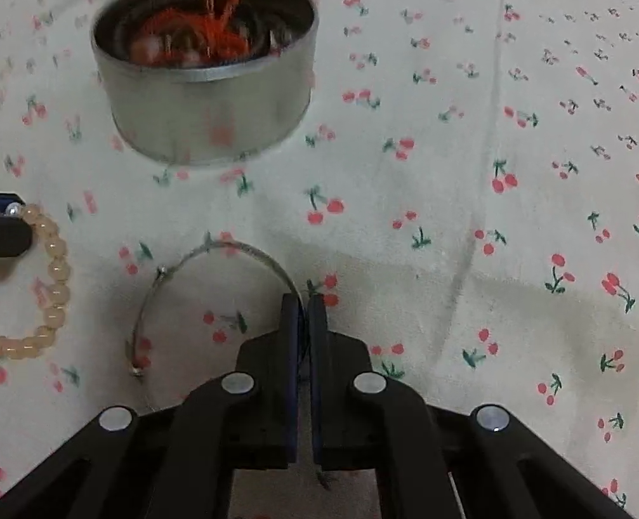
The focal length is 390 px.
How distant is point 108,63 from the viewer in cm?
11.3

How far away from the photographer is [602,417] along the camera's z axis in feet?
0.371

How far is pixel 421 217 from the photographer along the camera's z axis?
135 millimetres

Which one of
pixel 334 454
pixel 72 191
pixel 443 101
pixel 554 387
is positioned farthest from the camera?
pixel 443 101

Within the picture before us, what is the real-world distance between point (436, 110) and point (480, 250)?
0.072 m

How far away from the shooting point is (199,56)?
145mm

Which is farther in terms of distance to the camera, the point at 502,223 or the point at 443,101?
the point at 443,101

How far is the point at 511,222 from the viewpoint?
135 millimetres

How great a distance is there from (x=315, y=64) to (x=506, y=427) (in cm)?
17.9

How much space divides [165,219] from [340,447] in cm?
10.4

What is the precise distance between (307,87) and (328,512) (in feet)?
0.524

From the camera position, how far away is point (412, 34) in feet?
0.622

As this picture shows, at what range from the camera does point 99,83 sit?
0.530ft

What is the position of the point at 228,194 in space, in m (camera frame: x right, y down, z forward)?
(-0.034, -0.024, 0.141)

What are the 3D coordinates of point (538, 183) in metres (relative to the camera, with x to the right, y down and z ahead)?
(0.092, -0.029, 0.143)

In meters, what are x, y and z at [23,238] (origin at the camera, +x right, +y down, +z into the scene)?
(-0.113, -0.005, 0.118)

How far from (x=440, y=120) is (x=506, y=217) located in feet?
0.178

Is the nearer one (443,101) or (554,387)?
(554,387)

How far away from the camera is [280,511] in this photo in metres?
0.099

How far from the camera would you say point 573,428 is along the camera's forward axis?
112 millimetres

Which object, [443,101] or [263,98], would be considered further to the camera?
[443,101]

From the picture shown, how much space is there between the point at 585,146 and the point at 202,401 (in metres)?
0.193

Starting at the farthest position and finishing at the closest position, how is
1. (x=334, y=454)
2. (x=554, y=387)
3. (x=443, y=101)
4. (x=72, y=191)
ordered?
(x=443, y=101)
(x=72, y=191)
(x=554, y=387)
(x=334, y=454)
